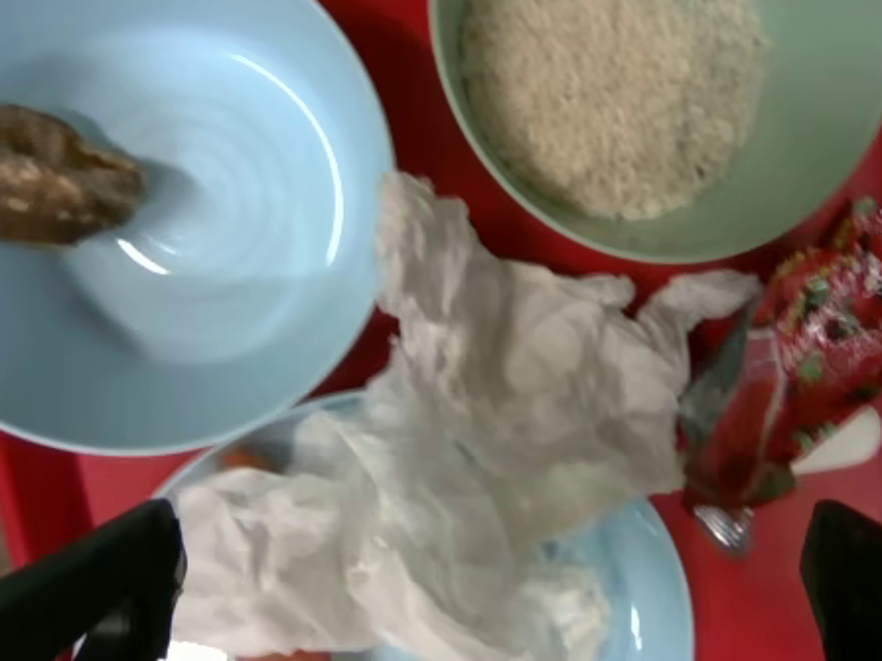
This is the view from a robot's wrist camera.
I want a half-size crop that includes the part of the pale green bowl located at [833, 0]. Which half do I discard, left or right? left
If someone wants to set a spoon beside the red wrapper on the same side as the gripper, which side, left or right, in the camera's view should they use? left
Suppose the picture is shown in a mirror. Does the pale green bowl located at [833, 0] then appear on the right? no
